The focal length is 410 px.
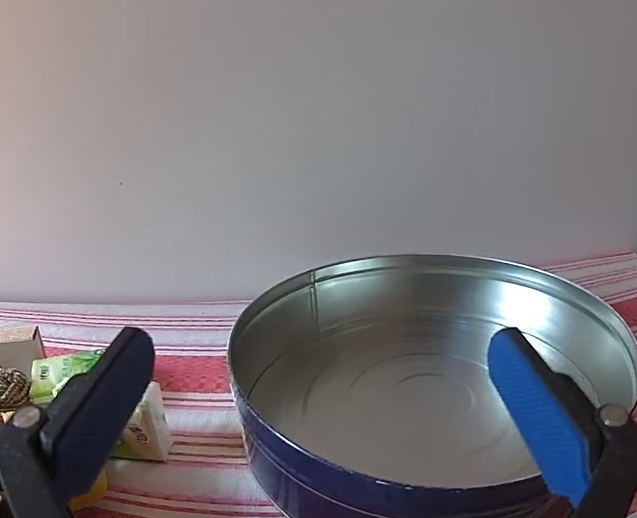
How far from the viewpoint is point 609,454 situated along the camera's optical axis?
0.053 m

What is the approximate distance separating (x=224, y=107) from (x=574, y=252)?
1.594ft

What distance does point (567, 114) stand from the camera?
410 millimetres

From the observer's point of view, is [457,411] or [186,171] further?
[186,171]

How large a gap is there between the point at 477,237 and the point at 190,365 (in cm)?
34.3

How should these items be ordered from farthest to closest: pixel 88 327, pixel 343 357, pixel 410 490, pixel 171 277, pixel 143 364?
1. pixel 171 277
2. pixel 88 327
3. pixel 343 357
4. pixel 410 490
5. pixel 143 364

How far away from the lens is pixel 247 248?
43.1cm

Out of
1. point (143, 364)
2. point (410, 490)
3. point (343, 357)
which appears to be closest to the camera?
point (143, 364)

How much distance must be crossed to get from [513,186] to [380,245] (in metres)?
0.178

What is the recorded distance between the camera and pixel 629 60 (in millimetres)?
389

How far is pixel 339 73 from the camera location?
37.7 cm

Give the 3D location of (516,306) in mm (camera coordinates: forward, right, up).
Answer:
(325, 175, -45)

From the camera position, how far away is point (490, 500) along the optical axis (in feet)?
0.420

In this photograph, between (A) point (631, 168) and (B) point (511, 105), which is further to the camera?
(A) point (631, 168)

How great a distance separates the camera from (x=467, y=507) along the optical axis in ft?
0.428

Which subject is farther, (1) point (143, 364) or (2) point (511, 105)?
(2) point (511, 105)

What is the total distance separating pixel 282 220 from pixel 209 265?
0.317 feet

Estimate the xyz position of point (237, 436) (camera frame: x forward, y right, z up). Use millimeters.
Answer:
(245, -53, -119)

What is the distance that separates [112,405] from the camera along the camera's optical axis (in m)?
0.080

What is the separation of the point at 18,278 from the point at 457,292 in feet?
1.718

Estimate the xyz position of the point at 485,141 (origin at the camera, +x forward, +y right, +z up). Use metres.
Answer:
(0.415, 0.191, 0.130)

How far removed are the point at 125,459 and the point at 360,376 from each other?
0.600ft

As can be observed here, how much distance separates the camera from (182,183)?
40.2cm
